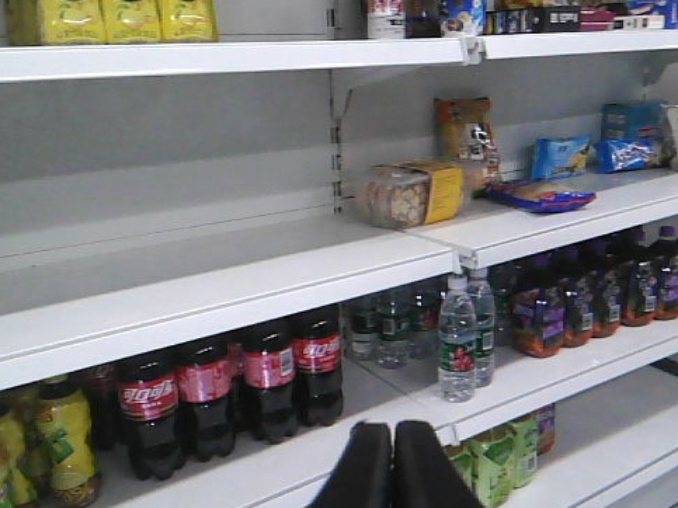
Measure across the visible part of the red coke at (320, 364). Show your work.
Real size ≈ 7.1 cm
Opposite edges: (295, 366), (340, 364)
Apparent size = √((340 − 295)² + (366 − 364)²) = 45 px
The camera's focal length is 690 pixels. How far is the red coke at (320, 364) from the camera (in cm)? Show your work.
Depth = focal length × real size ÷ apparent size = 690 × 7.1 ÷ 45 = 108.9 cm
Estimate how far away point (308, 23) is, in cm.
114.9
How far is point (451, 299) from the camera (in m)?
1.148
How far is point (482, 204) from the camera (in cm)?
130.3
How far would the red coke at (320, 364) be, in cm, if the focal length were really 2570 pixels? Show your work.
Depth = focal length × real size ÷ apparent size = 2570 × 7.1 ÷ 45 = 405.5 cm
